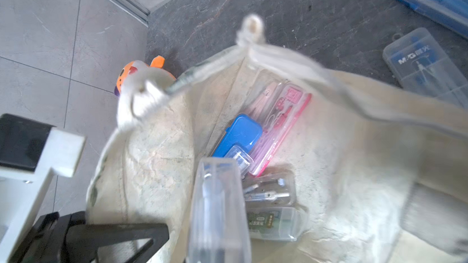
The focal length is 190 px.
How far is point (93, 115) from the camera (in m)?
0.575
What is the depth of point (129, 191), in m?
0.158
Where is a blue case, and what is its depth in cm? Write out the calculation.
Position in the image: (244, 131)
Endpoints: (225, 133), (250, 150)
Size in pixels = √((250 - 225)² + (150 - 133)²) = 30 px
Actual size ≈ 3.6 cm
Distance = focal length × actual size / size in pixels = 190 × 3.6 / 30 = 22.8 cm
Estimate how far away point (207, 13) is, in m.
0.468
